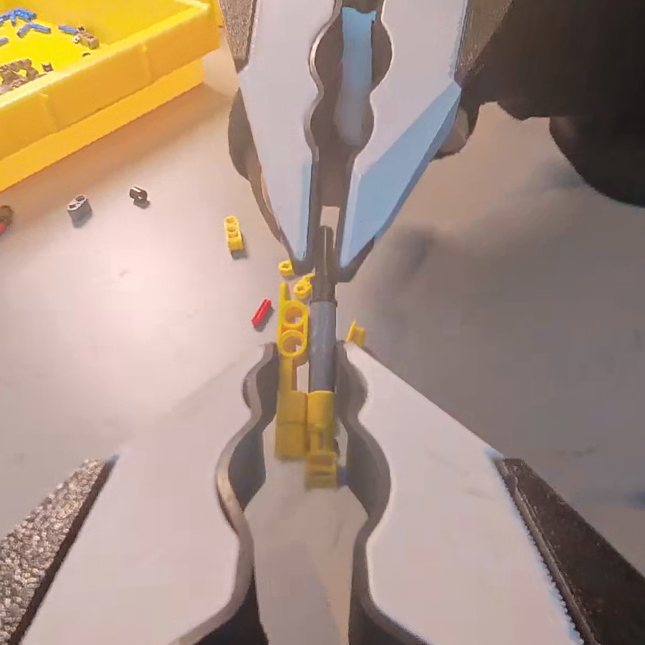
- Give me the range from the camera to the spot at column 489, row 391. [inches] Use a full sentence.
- The spot at column 489, row 391 has a depth from the camera of 9.6 inches.
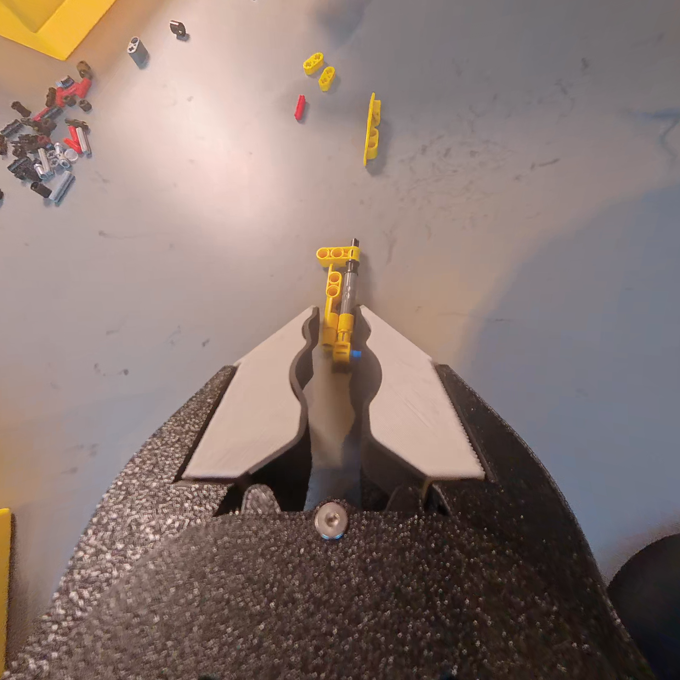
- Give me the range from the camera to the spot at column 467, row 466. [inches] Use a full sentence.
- The spot at column 467, row 466 has a depth from the camera of 2.6 inches.
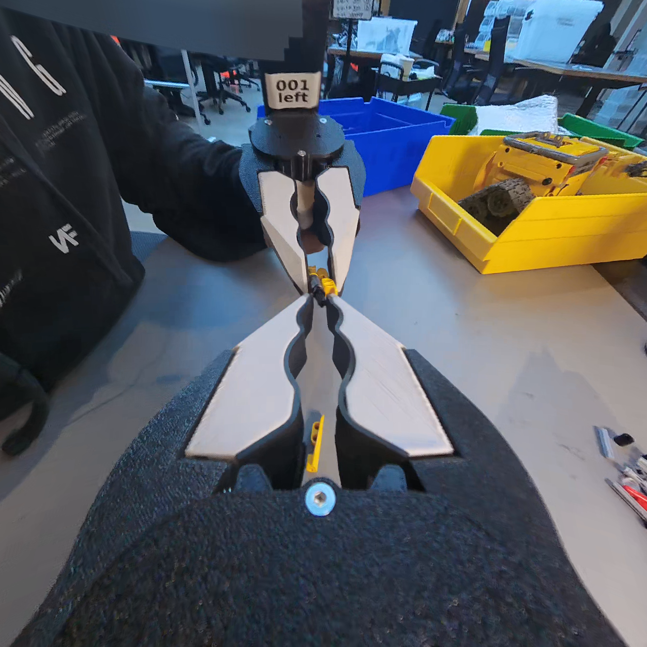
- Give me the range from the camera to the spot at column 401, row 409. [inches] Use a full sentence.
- The spot at column 401, row 409 has a depth from the camera of 2.9 inches.
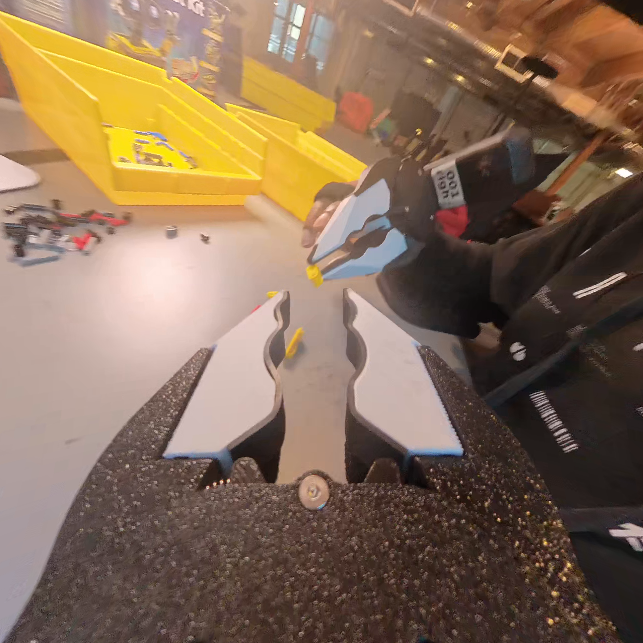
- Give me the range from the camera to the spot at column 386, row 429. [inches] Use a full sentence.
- The spot at column 386, row 429 has a depth from the camera of 2.7 inches.
